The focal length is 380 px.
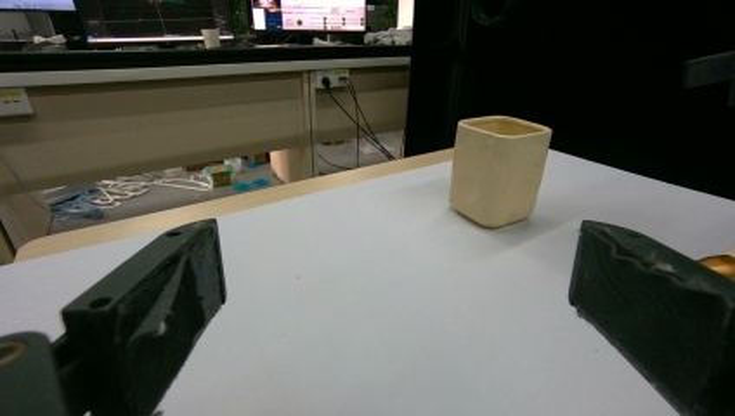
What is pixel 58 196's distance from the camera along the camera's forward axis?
1954mm

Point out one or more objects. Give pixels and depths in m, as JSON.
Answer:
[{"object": "far-off cup", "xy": [498, 170], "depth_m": 0.395}]

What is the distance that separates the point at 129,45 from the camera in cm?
161.7

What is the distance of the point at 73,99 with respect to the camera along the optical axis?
124.9 centimetres

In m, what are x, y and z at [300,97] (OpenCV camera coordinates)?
(-0.300, -0.494, 1.692)

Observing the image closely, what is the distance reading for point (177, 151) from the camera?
1504 millimetres

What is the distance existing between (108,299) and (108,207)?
2.213 metres

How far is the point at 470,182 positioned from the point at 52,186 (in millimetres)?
1523

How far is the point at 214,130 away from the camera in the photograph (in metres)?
1.547

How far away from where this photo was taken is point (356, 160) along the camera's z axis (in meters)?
2.197

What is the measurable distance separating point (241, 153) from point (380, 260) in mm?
1436

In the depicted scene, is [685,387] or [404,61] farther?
[404,61]

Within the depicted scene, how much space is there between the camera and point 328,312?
0.302 metres

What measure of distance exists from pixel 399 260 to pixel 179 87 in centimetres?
136.9

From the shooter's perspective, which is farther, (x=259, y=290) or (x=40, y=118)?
(x=40, y=118)

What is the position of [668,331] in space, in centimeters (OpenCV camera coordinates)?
(5.6, 2.3, 7.0)

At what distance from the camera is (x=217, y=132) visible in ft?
5.113

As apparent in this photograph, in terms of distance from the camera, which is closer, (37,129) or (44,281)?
(44,281)
